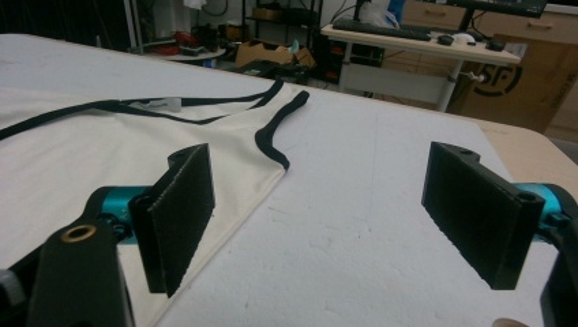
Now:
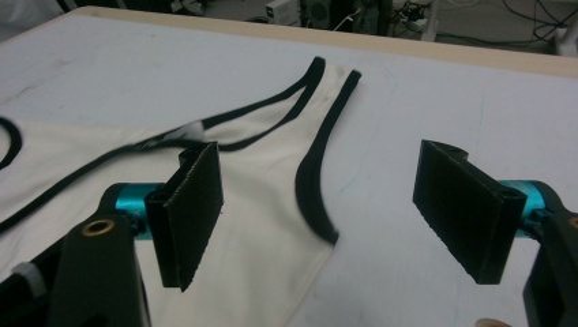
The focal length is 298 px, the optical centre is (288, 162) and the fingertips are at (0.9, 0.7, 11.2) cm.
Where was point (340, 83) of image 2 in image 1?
[293, 95]
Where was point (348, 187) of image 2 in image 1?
[292, 148]
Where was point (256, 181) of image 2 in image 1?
[224, 137]
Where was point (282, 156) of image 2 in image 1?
[243, 127]
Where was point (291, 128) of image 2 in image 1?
[251, 114]
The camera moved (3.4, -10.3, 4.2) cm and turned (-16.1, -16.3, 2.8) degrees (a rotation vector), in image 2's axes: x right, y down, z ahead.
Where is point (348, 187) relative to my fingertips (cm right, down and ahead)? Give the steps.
In image 1: (292, 148)
Lens distortion: small
With the camera's turn undone = (292, 148) rotated by (16.1, 16.3, -2.8) degrees = (380, 55)
Parallax in y = 55 - 187 = -132 px
Pixels from centre = 55 - 162 = -107 px
Depth = (focal length * move down - pixels from centre * move ahead) / parallax = (298 * (-10.3) - (-107) * 4.2) / (-132) = (-3069.4 - (-449.4)) / (-132) = -2620 / (-132) = 19.8 cm
Right of the camera = (x - centre x) * depth / focal length = (348 - 288) * 19.8 / 298 = 4.0 cm
Down from the camera = (y - centre y) * depth / focal length = (187 - 162) * 19.8 / 298 = 1.7 cm
From the fingertips = (right, down, depth) - fingertips = (4.0, 1.7, 19.8) - (0.9, 0.7, 11.2) = (3.1, 1.0, 8.6) cm
Between the fingers? no
